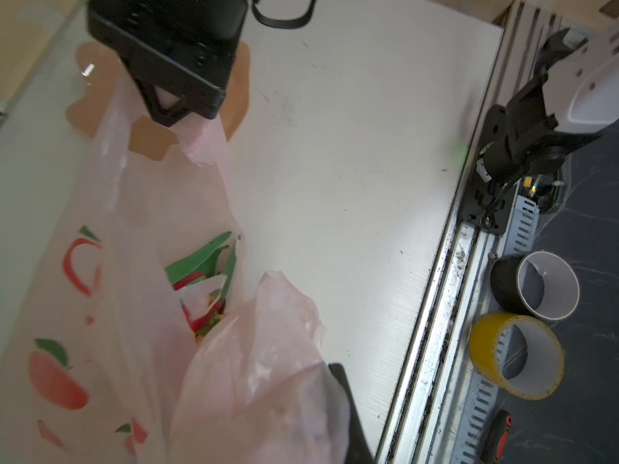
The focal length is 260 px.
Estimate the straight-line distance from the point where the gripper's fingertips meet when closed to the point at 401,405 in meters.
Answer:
0.321

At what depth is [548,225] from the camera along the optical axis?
1.240 feet

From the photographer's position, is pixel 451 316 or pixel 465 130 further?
pixel 465 130

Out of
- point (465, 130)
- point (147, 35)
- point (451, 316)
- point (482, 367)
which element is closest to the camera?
point (147, 35)

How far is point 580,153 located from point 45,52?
2.915ft

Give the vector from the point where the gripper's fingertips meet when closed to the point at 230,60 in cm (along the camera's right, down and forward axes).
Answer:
(-5.3, -14.9, 7.0)

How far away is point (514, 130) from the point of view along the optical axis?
29.1 centimetres

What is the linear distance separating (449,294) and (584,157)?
319mm

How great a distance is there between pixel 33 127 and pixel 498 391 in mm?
773

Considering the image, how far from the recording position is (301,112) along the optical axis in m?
0.428

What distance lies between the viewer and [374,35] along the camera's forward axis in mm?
454

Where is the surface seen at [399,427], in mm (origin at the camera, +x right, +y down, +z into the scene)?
(121, 244, 338)

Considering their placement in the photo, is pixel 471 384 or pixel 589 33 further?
pixel 589 33

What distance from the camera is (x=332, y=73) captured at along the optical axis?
0.441 m

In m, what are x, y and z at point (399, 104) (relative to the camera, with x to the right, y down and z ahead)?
(0.151, -0.197, 0.427)

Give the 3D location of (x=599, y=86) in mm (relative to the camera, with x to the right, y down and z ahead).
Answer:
(247, -116, 207)

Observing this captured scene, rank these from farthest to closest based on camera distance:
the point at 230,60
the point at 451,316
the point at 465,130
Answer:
1. the point at 465,130
2. the point at 451,316
3. the point at 230,60

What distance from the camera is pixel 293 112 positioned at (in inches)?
16.86

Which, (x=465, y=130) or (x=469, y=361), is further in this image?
(x=465, y=130)

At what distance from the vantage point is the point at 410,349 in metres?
0.354

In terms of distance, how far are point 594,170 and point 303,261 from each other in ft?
1.604

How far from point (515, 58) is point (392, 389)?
0.551 meters

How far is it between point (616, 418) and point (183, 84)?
1.991 ft

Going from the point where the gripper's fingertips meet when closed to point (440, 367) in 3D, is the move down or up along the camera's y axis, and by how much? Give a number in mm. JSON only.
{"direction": "down", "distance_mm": 125}

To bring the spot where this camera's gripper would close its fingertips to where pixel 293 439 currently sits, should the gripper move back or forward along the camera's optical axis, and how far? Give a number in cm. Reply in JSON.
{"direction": "back", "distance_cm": 2.8}

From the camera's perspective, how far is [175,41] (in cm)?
14.9

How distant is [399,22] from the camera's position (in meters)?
0.459
